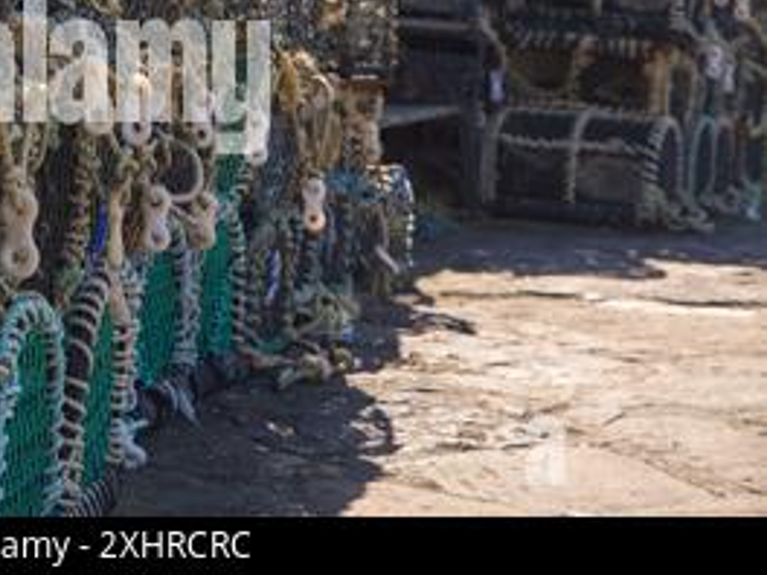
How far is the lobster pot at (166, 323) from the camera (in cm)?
849.2
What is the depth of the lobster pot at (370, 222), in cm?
1172.7
